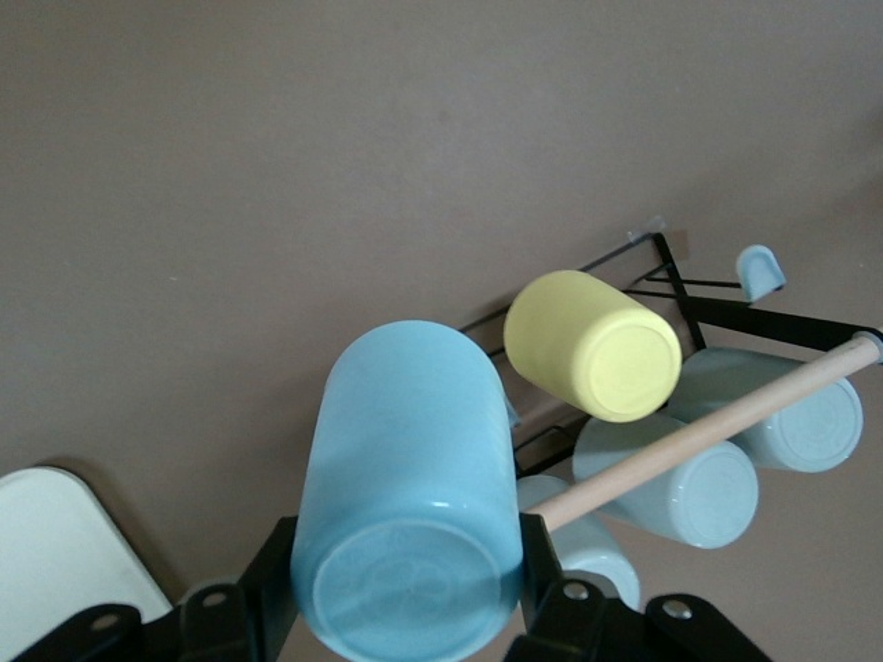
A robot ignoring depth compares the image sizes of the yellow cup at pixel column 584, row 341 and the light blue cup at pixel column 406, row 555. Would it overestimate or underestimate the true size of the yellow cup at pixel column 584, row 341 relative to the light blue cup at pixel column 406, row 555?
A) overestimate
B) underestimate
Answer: B
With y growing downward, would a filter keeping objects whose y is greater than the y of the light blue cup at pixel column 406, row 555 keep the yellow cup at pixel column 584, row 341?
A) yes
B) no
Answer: B
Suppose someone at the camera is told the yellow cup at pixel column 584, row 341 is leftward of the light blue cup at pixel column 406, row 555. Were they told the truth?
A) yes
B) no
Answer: B
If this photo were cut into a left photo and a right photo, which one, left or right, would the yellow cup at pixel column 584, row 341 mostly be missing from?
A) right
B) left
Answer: B
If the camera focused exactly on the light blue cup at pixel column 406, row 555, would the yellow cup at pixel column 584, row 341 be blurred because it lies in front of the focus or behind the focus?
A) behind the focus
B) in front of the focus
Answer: A
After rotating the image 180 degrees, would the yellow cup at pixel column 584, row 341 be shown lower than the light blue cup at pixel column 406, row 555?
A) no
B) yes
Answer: B
